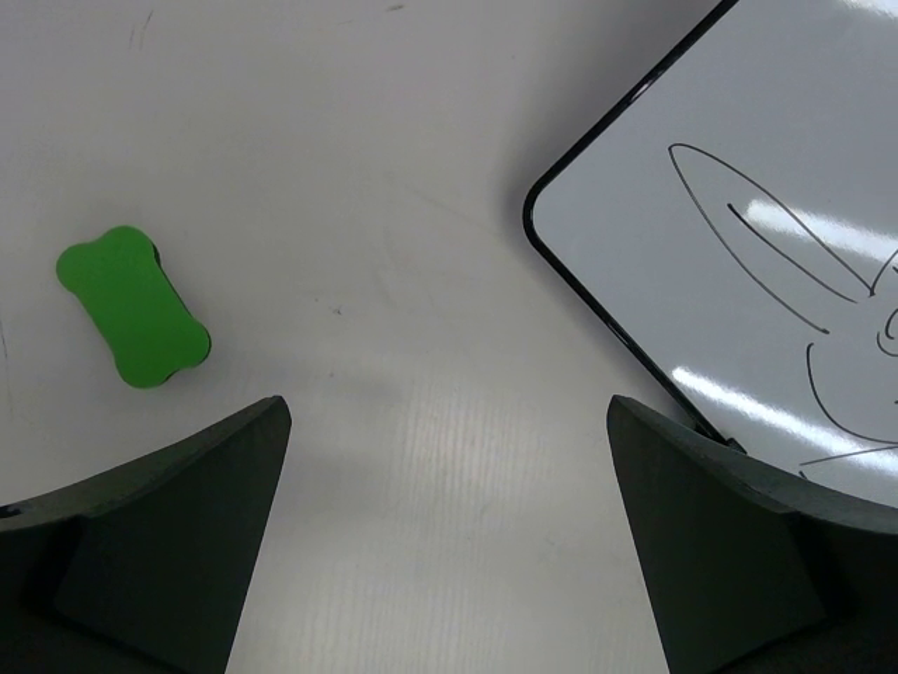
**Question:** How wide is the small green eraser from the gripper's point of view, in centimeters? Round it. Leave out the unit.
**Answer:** 4

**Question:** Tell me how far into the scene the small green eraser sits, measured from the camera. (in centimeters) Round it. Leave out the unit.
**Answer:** 25

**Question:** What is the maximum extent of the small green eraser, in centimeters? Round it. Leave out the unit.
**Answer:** 7

